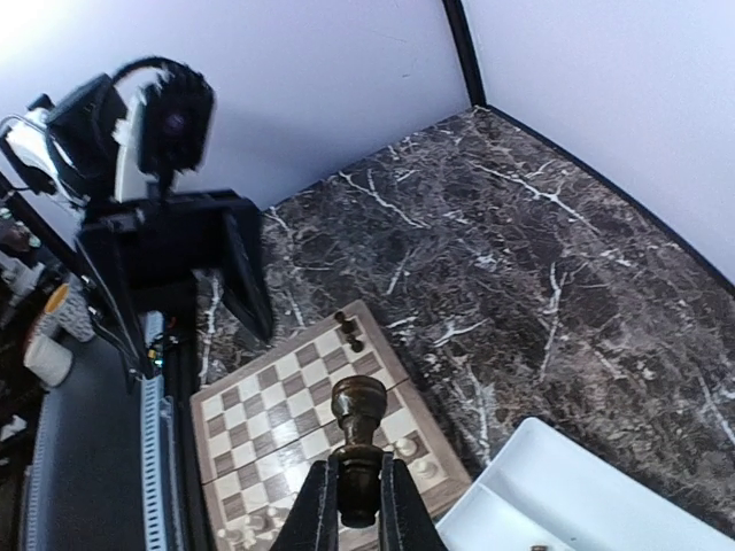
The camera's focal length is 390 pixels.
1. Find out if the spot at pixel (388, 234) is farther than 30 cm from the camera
yep
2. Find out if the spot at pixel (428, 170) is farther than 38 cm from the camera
yep
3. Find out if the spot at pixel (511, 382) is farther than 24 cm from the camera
yep
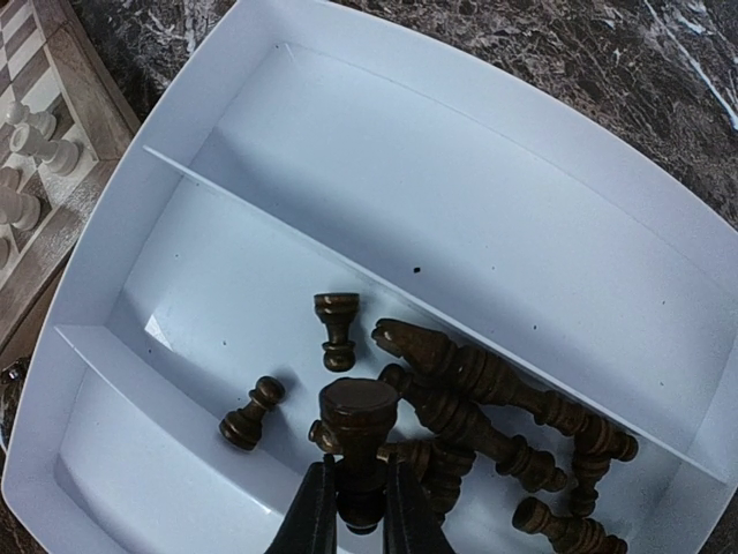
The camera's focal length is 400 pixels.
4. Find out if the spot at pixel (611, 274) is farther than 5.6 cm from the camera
yep
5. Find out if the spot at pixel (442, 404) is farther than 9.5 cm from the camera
yep
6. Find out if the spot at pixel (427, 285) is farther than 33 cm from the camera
nope
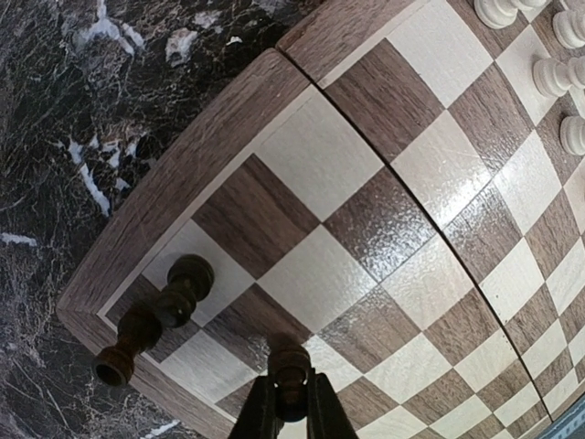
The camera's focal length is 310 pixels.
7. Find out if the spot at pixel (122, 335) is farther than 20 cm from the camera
nope
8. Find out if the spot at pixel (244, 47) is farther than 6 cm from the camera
yep
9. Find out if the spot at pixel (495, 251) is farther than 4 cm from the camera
yep
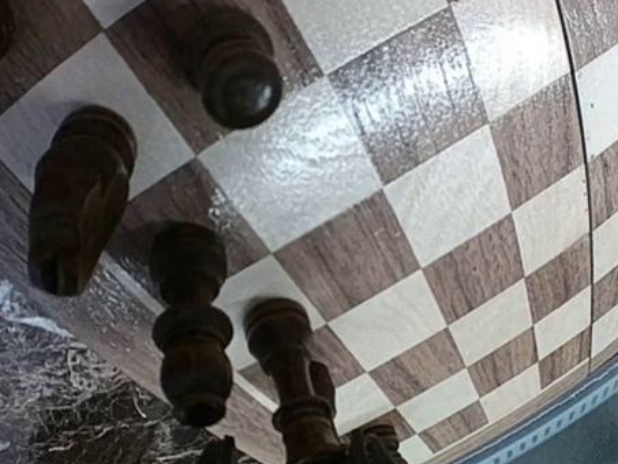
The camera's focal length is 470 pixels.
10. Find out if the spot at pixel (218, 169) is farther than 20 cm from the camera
nope
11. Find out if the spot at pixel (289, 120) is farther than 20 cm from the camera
nope
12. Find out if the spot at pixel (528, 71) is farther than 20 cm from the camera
nope
